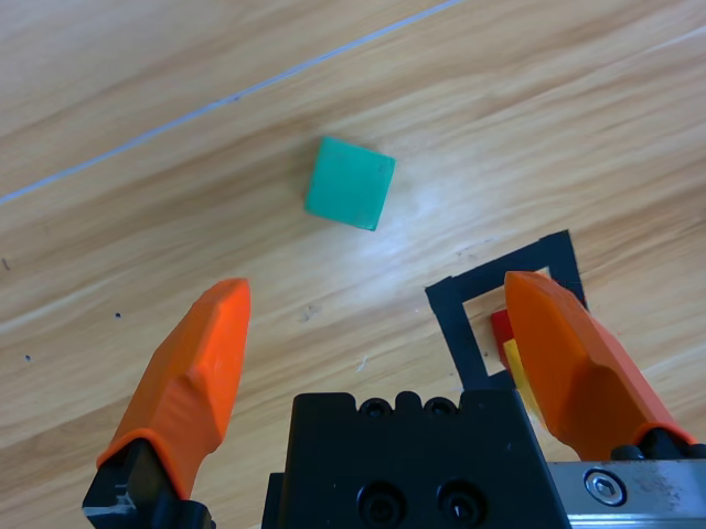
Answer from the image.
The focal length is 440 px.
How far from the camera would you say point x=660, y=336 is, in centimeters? Looks like 31.5 cm.
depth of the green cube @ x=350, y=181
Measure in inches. 8.8 in, roughly.
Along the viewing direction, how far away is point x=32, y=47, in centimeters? 23.1 cm or so.
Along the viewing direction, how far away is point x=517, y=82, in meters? It's roughly 0.256 m from the lens.
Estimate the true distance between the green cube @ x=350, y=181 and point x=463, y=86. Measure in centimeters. My estimate is 9.6 cm.
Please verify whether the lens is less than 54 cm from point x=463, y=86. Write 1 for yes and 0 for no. 1
